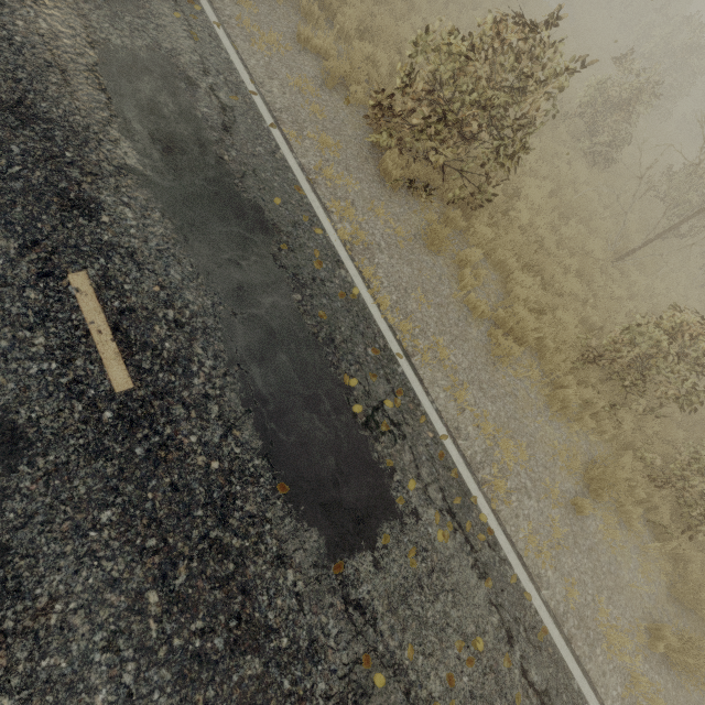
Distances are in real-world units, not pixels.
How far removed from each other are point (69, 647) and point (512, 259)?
9.07m

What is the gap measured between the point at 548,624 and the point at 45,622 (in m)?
5.99

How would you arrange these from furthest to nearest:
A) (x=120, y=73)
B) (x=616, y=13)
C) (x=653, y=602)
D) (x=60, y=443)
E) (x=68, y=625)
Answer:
(x=616, y=13), (x=653, y=602), (x=120, y=73), (x=60, y=443), (x=68, y=625)

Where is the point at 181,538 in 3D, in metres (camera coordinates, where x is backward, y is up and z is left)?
(-3.54, -1.86, 1.72)

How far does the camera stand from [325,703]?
3.54 meters

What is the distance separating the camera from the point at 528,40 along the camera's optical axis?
5.38m

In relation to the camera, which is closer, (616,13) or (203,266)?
(203,266)

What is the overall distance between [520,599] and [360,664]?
2582mm

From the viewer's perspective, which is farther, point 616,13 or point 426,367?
point 616,13

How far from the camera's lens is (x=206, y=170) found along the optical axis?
534 centimetres

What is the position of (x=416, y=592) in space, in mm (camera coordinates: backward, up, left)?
(-4355, -2960, -796)

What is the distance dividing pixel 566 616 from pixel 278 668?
14.8 ft

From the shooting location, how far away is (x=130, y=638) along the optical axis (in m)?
3.13

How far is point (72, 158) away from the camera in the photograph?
4500mm

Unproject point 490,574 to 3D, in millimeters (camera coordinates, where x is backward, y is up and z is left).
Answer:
(-4922, -3099, -1930)

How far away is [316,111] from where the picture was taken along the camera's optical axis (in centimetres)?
724

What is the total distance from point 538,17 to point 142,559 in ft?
76.4

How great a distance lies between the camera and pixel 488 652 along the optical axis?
4473mm

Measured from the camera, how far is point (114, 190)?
180 inches

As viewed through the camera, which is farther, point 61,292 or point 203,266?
point 203,266

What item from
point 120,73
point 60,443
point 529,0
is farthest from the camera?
point 529,0

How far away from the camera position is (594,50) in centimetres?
1770

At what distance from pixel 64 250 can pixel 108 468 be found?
255cm
